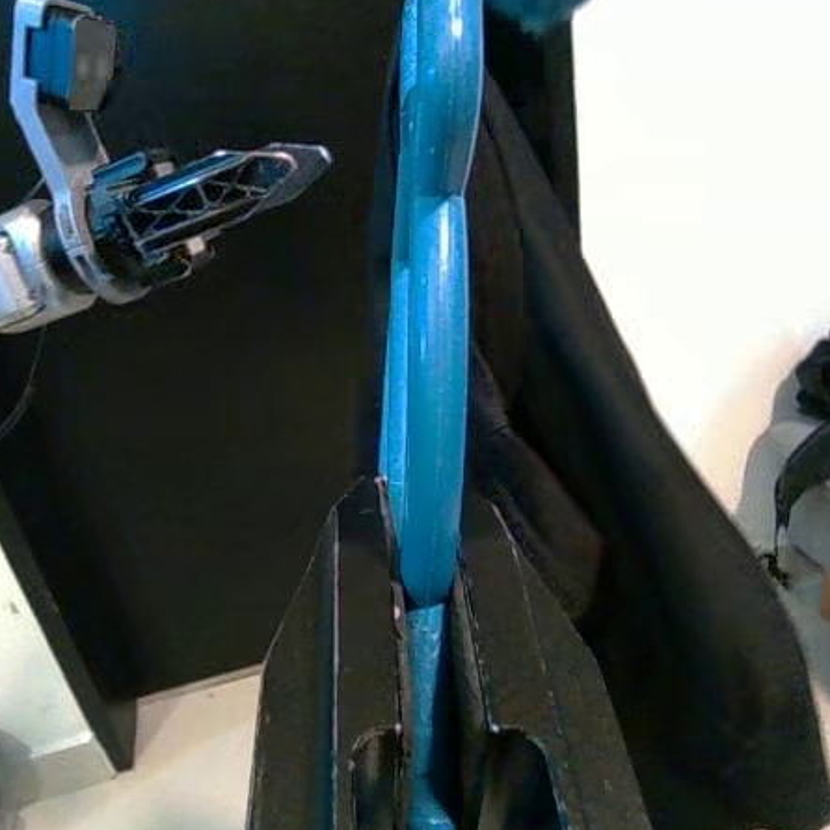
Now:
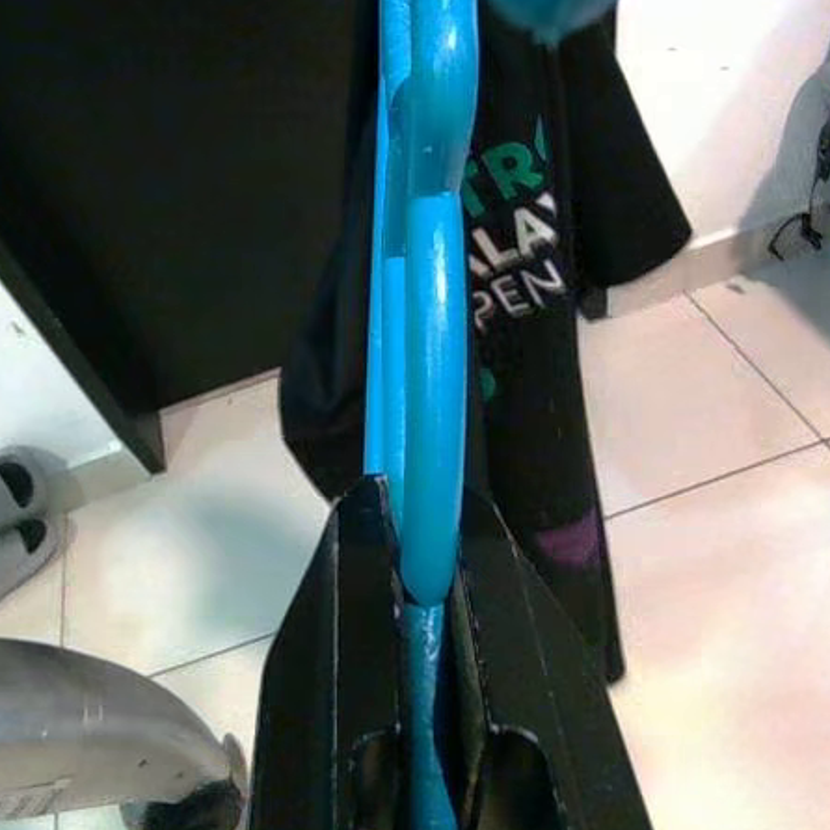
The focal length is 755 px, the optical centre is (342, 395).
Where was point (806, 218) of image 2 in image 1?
[772, 559]
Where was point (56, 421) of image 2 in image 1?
[30, 705]
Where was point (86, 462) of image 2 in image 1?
[51, 752]
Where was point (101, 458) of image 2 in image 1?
[67, 749]
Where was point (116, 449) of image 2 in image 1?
[85, 740]
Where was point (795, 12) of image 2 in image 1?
[739, 382]
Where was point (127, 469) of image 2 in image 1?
[92, 764]
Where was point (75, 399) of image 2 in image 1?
[54, 682]
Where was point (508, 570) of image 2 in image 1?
on the gripper
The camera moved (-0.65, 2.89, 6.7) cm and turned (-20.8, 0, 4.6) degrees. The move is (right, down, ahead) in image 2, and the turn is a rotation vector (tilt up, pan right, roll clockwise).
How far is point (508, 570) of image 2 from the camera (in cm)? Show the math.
Same point in image 1: it moves with the camera, so can't triangulate
Depth: about 7.7 cm
